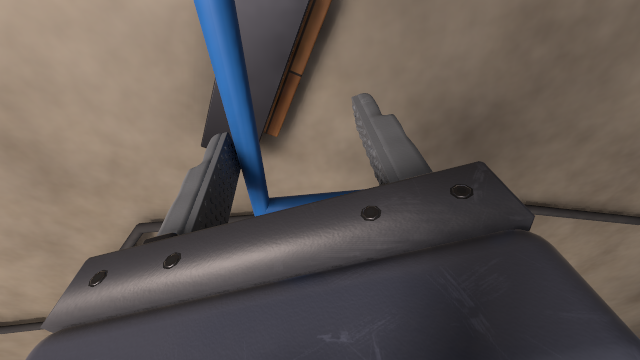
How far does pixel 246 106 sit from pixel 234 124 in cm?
1.1

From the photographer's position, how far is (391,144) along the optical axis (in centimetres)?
10.1

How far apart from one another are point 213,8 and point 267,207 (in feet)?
0.354

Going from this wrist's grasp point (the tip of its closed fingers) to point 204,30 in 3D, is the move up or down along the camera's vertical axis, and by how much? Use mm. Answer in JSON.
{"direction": "up", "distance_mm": 31}

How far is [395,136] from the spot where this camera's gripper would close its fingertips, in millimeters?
66

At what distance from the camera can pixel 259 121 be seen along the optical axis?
292mm

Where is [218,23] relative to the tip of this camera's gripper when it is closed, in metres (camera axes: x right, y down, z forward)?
(-0.024, -0.032, -0.049)

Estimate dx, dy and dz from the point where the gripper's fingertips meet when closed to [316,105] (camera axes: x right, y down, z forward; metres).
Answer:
(0.010, -0.063, 0.181)

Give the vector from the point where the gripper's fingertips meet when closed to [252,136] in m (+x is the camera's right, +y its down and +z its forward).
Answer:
(-0.020, 0.006, -0.015)

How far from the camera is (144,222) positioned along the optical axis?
0.431 metres

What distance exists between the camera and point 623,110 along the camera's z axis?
1.240 feet

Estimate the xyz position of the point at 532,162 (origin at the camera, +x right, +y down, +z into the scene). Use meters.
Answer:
(0.333, -0.027, 0.424)

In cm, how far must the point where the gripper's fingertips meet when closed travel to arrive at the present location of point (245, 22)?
14.3

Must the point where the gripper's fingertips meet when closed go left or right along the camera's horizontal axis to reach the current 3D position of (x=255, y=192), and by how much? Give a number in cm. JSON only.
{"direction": "left", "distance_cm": 2.3}

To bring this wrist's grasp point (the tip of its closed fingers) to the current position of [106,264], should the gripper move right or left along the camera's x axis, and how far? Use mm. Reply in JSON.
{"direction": "left", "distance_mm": 42}

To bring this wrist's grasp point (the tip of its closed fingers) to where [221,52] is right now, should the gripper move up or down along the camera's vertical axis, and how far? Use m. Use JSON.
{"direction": "up", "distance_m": 0.024}

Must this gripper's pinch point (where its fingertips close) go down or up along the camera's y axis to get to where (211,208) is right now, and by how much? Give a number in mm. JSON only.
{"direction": "down", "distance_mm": 40}

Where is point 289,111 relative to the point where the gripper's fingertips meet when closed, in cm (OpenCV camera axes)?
(-2.3, -5.6, 18.2)

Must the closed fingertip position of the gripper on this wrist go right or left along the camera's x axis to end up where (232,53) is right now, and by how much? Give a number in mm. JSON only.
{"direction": "left", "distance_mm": 21}
